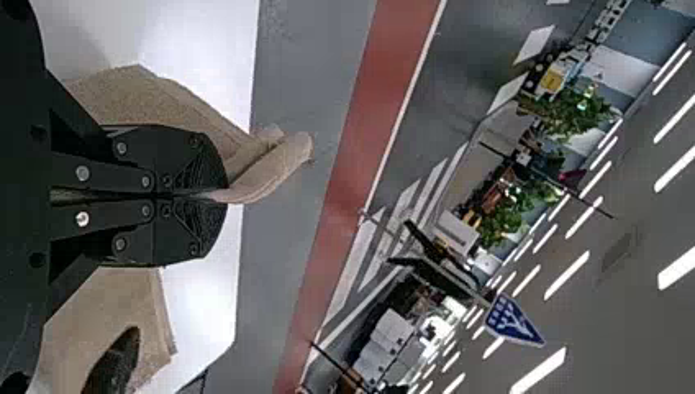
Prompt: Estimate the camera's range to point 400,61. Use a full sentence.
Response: The z-distance from the camera to point 400,61 is 260.1 cm.

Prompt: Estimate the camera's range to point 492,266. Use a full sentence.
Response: The z-distance from the camera to point 492,266 is 1450.5 cm.

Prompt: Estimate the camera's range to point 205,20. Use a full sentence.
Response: The z-distance from the camera to point 205,20 is 38.4 cm.

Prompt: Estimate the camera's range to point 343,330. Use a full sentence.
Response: The z-distance from the camera to point 343,330 is 699.0 cm.

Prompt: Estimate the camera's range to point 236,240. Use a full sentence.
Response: The z-distance from the camera to point 236,240 is 65.5 cm.

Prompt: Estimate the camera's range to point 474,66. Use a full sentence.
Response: The z-distance from the camera to point 474,66 is 417.0 cm.

